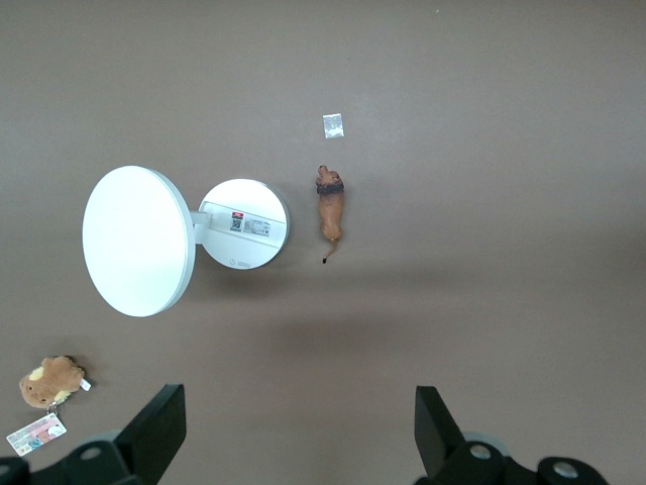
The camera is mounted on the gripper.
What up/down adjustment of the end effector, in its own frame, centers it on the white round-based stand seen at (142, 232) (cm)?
Move 6.1 centimeters up.
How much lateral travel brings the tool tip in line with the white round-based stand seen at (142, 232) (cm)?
It's 12.9 centimeters to the left.
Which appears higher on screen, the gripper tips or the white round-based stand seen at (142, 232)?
The white round-based stand seen at (142, 232) is higher in the photo.
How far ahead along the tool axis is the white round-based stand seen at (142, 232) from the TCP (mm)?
Approximately 136 millimeters.
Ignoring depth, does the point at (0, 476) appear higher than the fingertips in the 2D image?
No.
